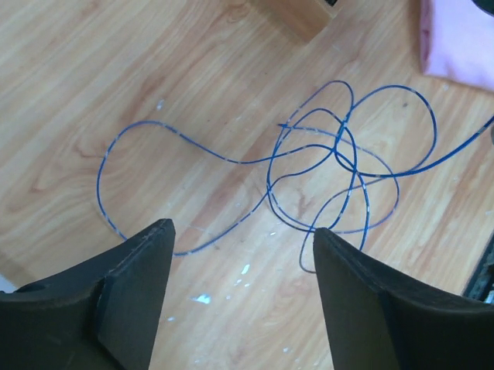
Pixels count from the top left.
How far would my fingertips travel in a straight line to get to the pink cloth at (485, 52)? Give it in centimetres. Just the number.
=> 36.2
